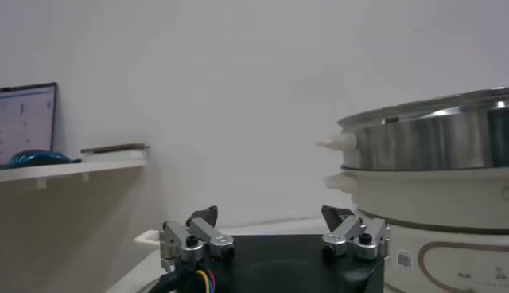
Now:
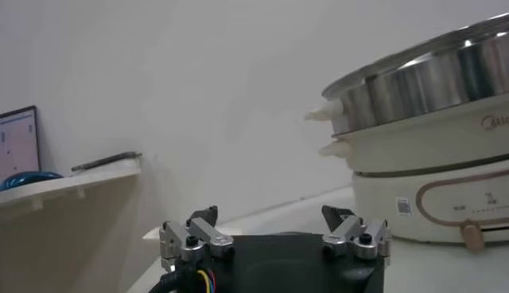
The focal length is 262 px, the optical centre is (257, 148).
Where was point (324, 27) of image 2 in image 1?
[351, 49]
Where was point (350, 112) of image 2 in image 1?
[363, 150]
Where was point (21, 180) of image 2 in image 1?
[31, 157]
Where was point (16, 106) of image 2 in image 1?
[38, 81]
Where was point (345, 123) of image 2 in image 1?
[357, 159]
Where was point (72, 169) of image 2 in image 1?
[81, 151]
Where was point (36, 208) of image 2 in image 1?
[40, 187]
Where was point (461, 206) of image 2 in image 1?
[466, 274]
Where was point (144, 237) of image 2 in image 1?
[137, 239]
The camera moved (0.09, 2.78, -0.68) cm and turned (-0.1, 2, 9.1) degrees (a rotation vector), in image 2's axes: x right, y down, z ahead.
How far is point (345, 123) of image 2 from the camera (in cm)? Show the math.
In image 1: (357, 159)
Lens distortion: small
Without the rotation = (357, 159) rotated by (0.1, -2, -9.1) degrees = (347, 143)
Parallax in y = 143 − 123 = 20 px
Pixels from centre = 143 − 148 = -5 px
Depth = (focal length × move down − pixels from centre × move ahead) / parallax = (262 × 2.78 − (-5) × (-0.68)) / 20 = (728.36 − 3.4) / 20 = 724.96 / 20 = 36.2 cm
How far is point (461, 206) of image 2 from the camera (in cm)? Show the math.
In image 1: (466, 274)
Lens distortion: small
Without the rotation = (466, 274) rotated by (0.1, -2, -9.1) degrees = (468, 237)
Parallax in y = 237 − 206 = 31 px
Pixels from centre = 237 − 148 = 89 px
Depth = (focal length × move down − pixels from centre × move ahead) / parallax = (262 × 2.78 − 89 × (-0.68)) / 31 = (728.36 − (-60.52)) / 31 = 788.88 / 31 = 25.4 cm
